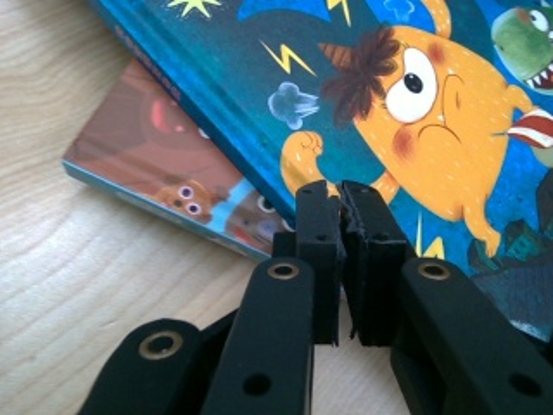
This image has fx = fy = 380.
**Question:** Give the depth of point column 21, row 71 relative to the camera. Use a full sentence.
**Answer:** Point column 21, row 71 sits 12.9 centimeters from the camera.

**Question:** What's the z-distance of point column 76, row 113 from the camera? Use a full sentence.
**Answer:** By my estimate, point column 76, row 113 is 13.0 centimeters from the camera.

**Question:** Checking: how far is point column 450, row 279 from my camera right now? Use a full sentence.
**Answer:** The camera is separated from point column 450, row 279 by 6.8 centimeters.

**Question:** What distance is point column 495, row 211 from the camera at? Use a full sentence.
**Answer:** Seen from the camera, point column 495, row 211 lies at a depth of 12.8 centimeters.

